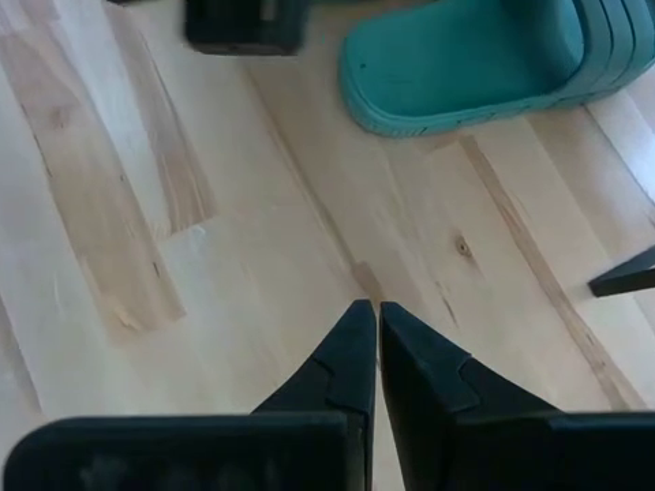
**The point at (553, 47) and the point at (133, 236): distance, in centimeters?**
About 30.8 centimeters apart.

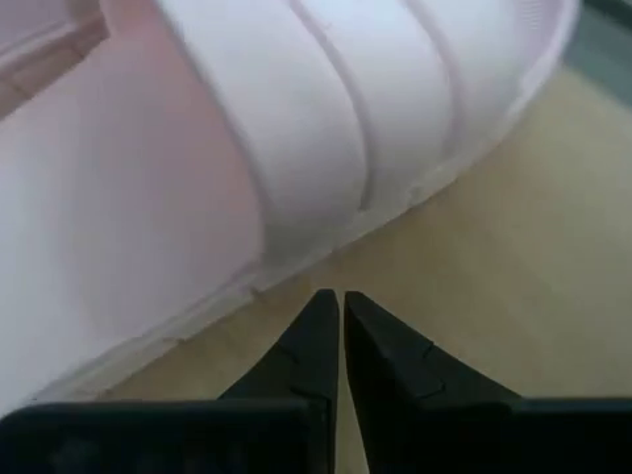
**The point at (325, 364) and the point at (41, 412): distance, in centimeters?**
About 4.2 centimeters apart.

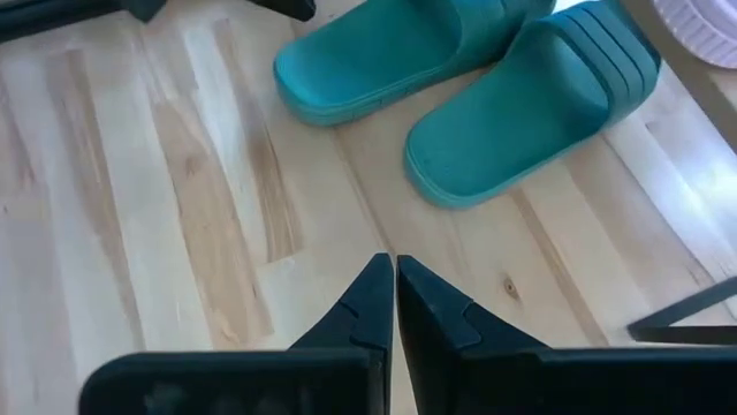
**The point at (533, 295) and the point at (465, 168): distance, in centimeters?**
About 10.9 centimeters apart.

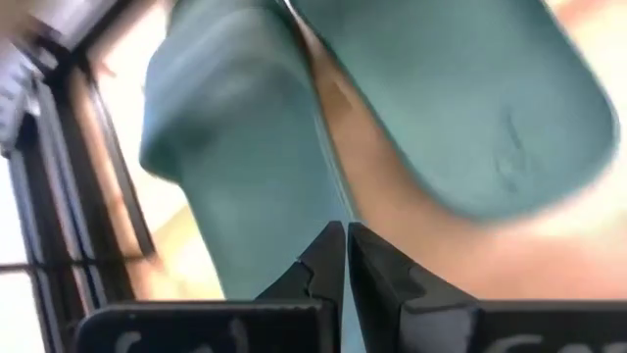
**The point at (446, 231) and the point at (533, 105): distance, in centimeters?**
About 7.7 centimeters apart.

